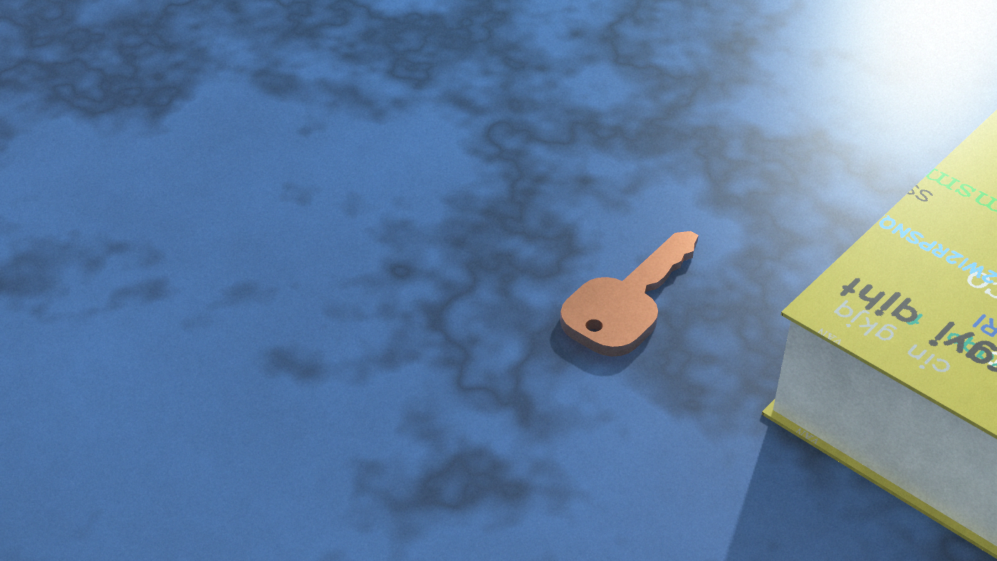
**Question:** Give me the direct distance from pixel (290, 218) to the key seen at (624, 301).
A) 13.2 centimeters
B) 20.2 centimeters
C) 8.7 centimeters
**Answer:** C

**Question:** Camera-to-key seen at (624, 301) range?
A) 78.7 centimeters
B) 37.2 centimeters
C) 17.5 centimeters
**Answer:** B

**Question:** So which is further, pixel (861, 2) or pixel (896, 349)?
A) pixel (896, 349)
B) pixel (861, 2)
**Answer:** B

